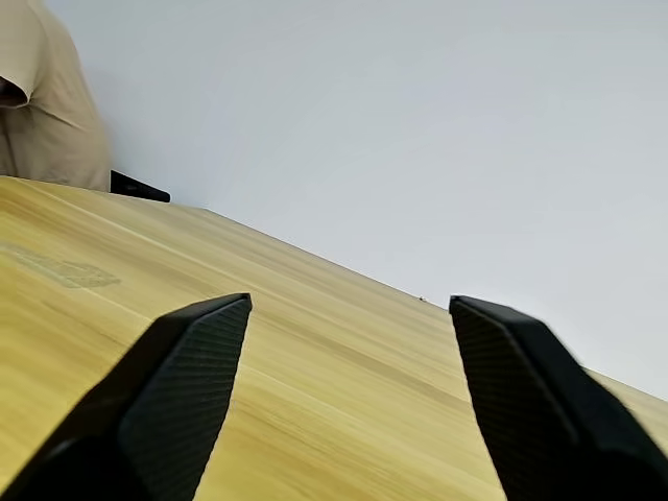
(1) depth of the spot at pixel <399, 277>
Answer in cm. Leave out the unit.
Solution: 70.7
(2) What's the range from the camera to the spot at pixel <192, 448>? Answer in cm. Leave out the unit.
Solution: 6.8
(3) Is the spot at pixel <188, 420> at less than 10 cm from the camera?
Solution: yes
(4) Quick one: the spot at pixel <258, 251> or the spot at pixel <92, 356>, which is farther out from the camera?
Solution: spot at pixel <258, 251>
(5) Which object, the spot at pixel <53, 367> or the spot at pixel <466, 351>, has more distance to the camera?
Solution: spot at pixel <53, 367>
